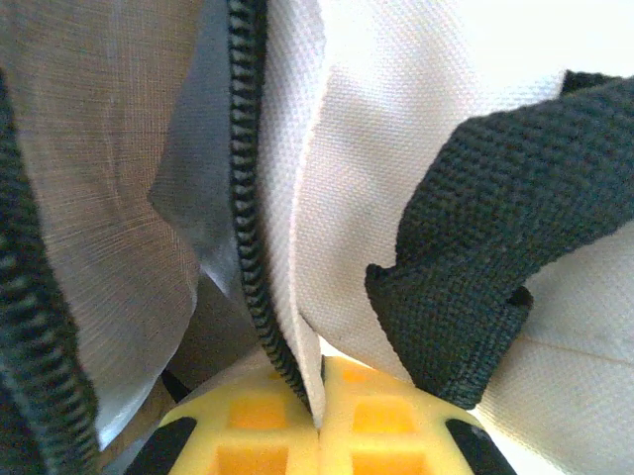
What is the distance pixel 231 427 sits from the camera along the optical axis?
0.202 feet

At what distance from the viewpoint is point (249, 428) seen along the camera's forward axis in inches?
2.40

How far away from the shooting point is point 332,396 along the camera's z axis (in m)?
0.071

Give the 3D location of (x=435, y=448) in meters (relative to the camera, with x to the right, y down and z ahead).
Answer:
(0.018, 0.031, 0.056)

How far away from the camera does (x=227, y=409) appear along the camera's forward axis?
0.067 meters

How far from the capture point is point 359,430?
0.061 metres

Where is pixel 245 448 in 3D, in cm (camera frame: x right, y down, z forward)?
(-1.0, 3.2, 5.8)

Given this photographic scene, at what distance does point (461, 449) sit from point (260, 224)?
0.044m

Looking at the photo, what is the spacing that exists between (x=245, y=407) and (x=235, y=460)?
1.0 cm

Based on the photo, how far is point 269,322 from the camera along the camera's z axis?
0.065 m

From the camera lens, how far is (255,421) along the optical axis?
6.4cm

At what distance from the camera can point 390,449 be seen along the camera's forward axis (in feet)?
0.190

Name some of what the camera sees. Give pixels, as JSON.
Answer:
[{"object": "black strap", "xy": [495, 248]}, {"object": "zip teeth", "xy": [249, 248]}]
